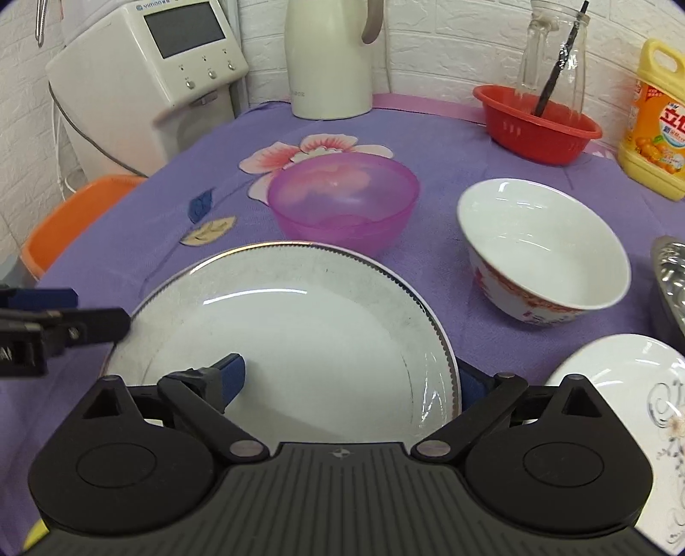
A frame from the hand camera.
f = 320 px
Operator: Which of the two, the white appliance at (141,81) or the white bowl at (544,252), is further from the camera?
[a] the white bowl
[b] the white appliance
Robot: b
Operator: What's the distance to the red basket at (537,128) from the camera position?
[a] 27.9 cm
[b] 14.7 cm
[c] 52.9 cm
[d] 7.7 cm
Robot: a
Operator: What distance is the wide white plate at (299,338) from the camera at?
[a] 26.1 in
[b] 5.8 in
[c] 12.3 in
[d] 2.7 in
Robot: b
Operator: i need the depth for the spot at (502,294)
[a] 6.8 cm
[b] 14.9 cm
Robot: b
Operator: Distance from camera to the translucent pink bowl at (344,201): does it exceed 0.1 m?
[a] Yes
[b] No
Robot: a
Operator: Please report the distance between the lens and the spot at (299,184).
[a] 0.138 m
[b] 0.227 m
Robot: b
